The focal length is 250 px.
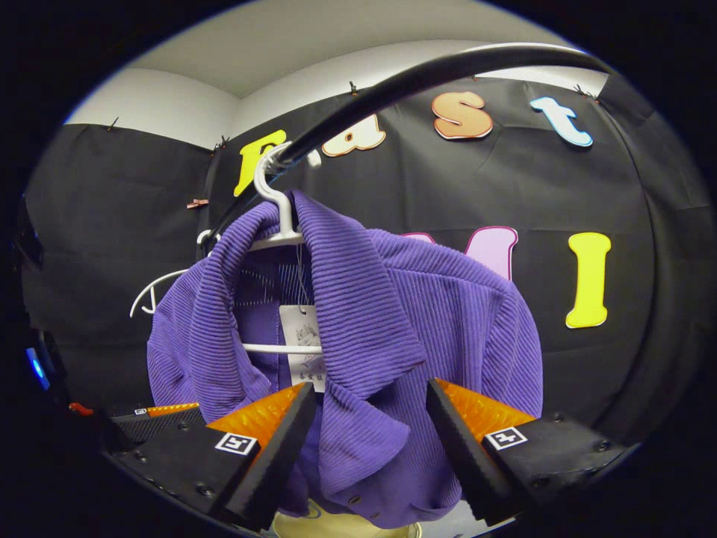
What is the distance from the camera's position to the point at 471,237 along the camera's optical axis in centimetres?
54.2

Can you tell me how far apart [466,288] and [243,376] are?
7.14 inches

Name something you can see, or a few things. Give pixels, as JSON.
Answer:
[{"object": "white hanger", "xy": [287, 221]}, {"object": "laundry hamper", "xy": [341, 528]}]

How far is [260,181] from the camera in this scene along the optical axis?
0.592ft

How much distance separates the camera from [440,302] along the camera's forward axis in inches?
5.97

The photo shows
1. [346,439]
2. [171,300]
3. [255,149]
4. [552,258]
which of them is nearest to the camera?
[346,439]

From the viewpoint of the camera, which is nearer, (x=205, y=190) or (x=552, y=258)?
(x=552, y=258)

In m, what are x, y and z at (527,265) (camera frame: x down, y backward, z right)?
(-0.012, -0.483, 0.420)

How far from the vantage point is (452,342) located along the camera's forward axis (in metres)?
0.145

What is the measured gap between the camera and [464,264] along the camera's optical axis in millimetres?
157

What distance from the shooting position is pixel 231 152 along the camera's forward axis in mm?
881

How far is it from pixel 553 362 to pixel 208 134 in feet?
7.127

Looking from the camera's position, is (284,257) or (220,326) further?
(284,257)

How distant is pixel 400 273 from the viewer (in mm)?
156

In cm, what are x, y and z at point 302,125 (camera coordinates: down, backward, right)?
(-64.3, -75.7, -22.3)

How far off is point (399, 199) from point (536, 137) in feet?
1.718

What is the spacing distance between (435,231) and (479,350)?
1.617ft

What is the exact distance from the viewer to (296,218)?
18.1 centimetres
